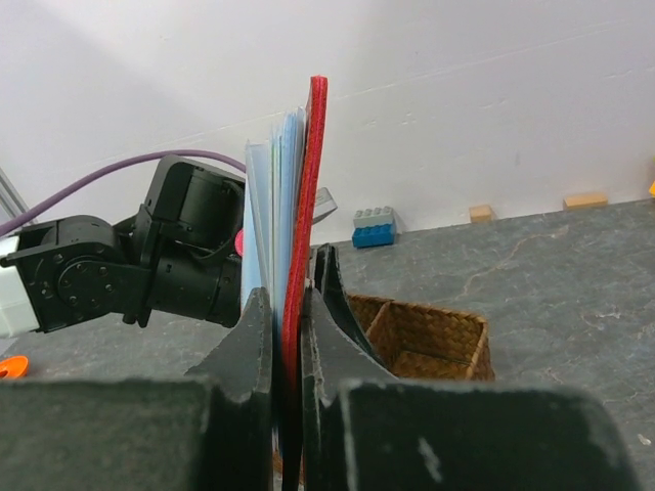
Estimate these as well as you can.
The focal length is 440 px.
the card holder depth (from camera) = 103 mm.
